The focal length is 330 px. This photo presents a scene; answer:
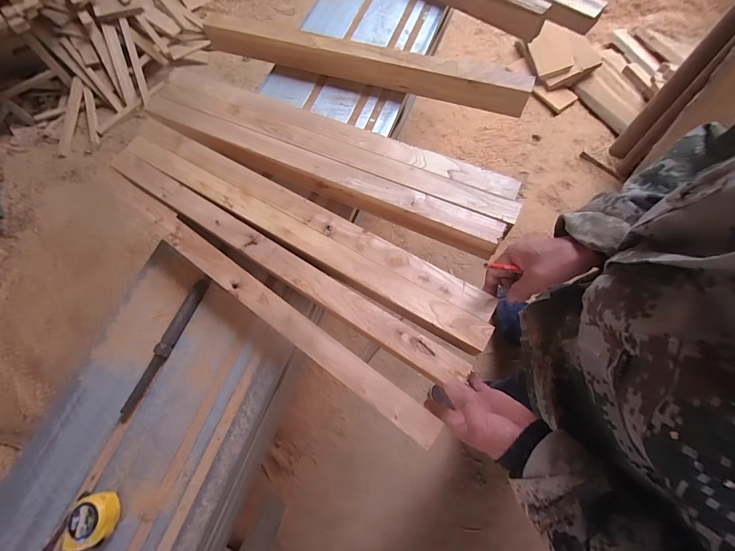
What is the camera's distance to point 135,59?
1882mm

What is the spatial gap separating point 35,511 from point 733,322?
2.606 ft

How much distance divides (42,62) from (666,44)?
3.115 meters

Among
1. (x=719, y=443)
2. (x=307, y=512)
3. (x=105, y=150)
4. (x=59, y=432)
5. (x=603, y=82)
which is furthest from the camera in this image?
(x=105, y=150)

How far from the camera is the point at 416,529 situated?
1167mm

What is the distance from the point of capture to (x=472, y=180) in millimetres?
540

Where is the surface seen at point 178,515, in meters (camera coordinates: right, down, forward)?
(-0.255, 0.324, 0.451)

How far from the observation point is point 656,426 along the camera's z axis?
0.688 feet

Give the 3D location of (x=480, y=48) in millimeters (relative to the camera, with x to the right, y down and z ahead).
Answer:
(652, -1306, 1930)

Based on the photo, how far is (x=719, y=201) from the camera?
0.790ft

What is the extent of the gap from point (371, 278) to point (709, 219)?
13.70 inches

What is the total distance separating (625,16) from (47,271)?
333.2cm

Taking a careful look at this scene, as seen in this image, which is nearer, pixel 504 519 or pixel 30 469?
pixel 30 469

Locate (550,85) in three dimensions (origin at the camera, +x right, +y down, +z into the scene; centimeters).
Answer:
(93.5, -97.3, 171.4)

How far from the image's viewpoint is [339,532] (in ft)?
3.777

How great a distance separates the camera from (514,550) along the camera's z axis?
114.0cm

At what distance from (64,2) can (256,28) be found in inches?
37.10

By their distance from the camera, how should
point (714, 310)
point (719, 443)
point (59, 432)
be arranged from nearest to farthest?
1. point (719, 443)
2. point (714, 310)
3. point (59, 432)

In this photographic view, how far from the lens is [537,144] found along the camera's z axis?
1.696 metres

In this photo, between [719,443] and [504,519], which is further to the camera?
[504,519]

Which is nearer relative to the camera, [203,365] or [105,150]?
[203,365]

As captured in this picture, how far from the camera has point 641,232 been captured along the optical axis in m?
0.318

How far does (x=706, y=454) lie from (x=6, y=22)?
8.082ft
